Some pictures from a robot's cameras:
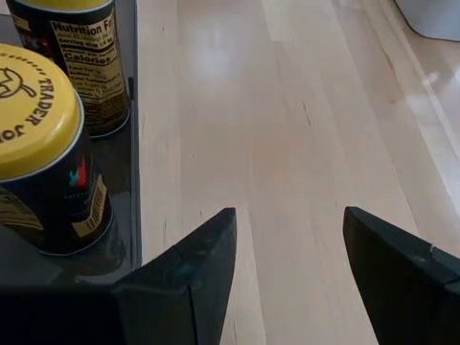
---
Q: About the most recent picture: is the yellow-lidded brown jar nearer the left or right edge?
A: left
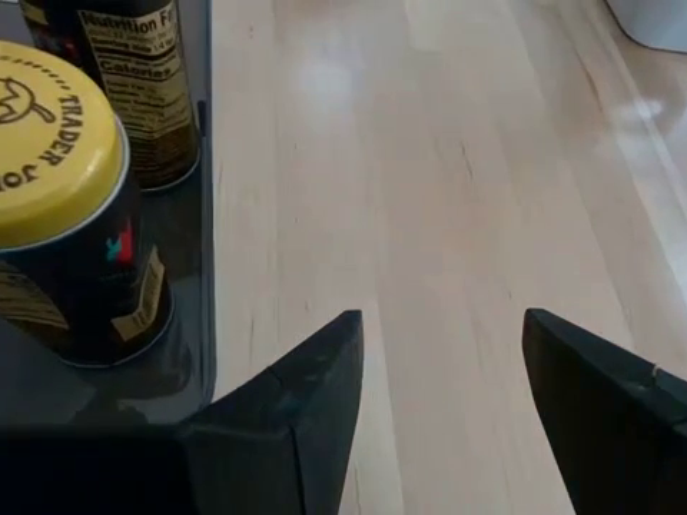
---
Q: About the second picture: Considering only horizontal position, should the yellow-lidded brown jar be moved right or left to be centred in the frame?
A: right
